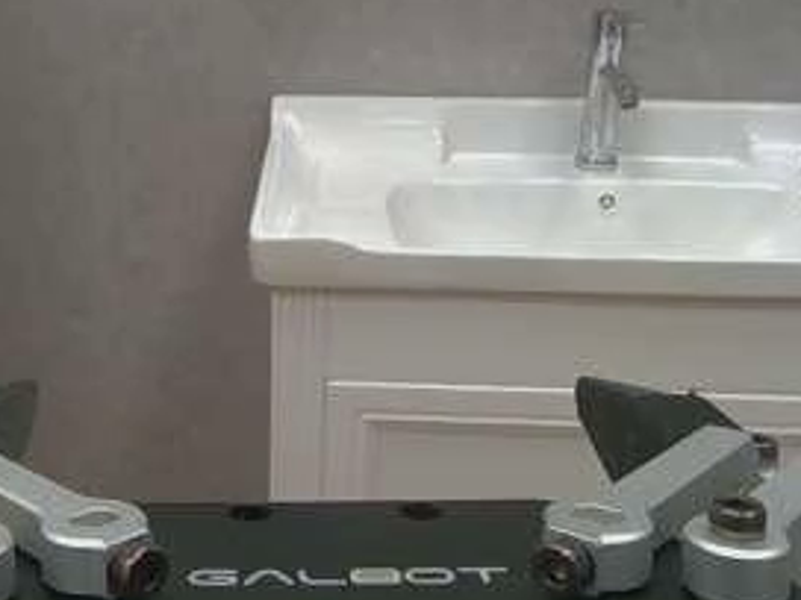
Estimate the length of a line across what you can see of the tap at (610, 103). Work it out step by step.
Physical size ≈ 18.8 cm
Edges: (601, 168), (623, 14)
Size in pixels = √((623 − 601)² + (168 − 14)²) = 156 px
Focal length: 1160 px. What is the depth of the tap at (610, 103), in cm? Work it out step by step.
Distance = focal length × physical size ÷ size in pixels = 1160 × 18.8 ÷ 156 = 139.8 cm
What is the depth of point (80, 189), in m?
1.535
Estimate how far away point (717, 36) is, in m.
1.431
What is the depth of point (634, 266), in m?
1.009
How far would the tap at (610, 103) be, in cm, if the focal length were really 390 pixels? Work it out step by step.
Distance = focal length × physical size ÷ size in pixels = 390 × 18.8 ÷ 156 = 47.0 cm
